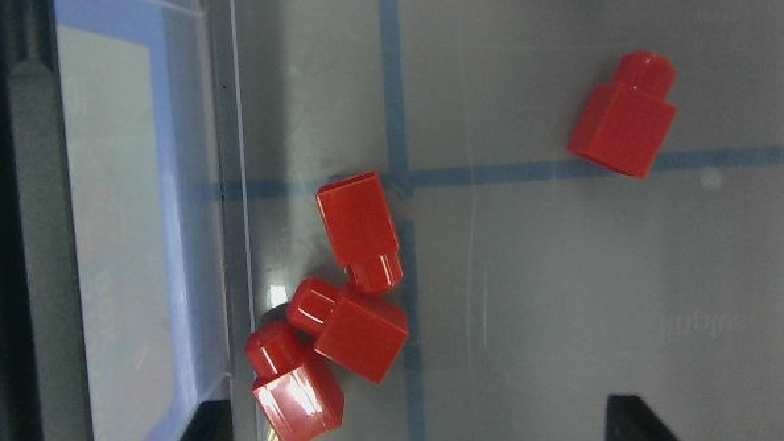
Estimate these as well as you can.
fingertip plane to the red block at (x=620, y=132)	15cm
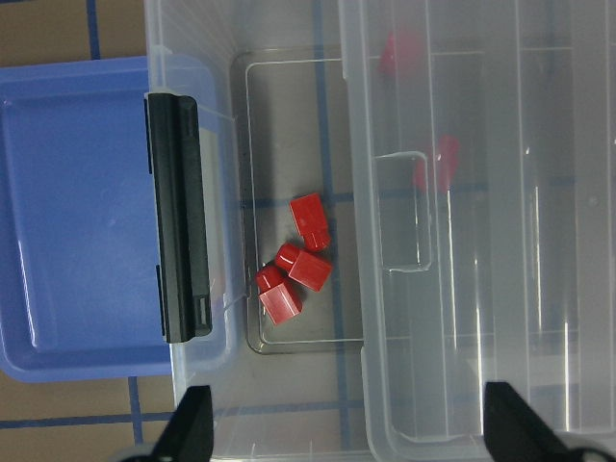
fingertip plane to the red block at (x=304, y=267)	30cm
